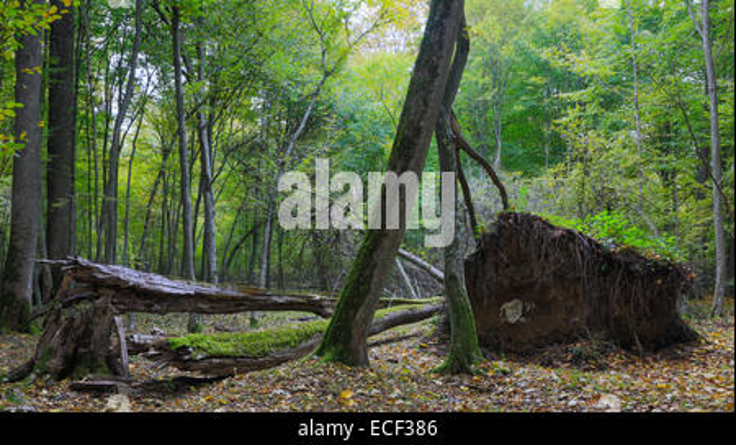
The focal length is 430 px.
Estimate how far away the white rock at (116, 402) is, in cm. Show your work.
Edges: (104, 405), (131, 405)
Real size ≈ 26.6 cm
Size in the image = 131 - 104 = 27 px
Depth = focal length × real size / size in the image = 430 × 26.6 / 27 = 423.6 cm
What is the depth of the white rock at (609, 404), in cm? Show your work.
Edges: (596, 403), (621, 402)
Real size ≈ 19.1 cm
Size in the image = √((621 - 596)² + (403 - 402)²) = 25 px
Depth = focal length × real size / size in the image = 430 × 19.1 / 25 = 328.5 cm
